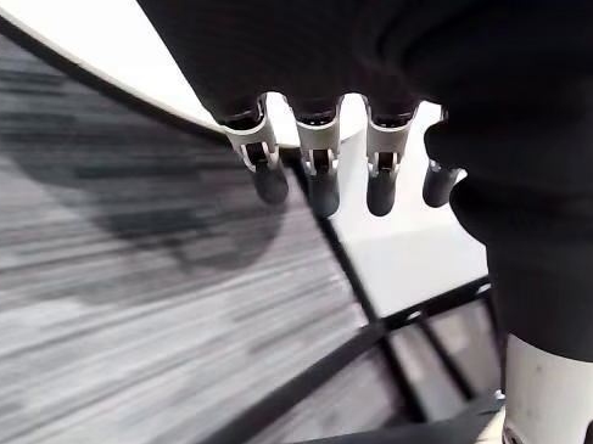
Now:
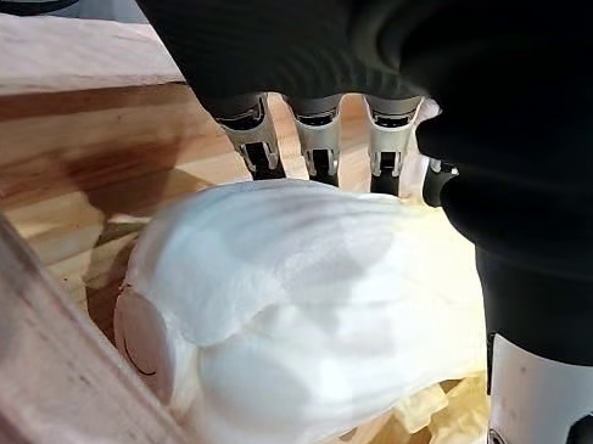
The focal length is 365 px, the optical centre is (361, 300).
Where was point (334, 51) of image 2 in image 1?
on the gripper
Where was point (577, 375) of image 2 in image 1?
on the gripper
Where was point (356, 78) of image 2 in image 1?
on the gripper
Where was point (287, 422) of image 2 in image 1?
out of view
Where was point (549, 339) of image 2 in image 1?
on the gripper
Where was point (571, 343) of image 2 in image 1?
on the gripper
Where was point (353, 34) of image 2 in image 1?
on the gripper
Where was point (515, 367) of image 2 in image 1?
on the gripper
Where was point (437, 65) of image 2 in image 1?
on the gripper
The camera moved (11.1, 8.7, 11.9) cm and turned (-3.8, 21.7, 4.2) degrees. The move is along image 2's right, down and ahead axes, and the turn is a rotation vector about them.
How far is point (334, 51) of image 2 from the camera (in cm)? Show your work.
Match in image 1: it moves with the camera, so can't triangulate
Depth by eye ≈ 8.6 cm
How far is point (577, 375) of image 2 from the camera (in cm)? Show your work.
Match in image 1: it moves with the camera, so can't triangulate
Depth by eye ≈ 7.0 cm
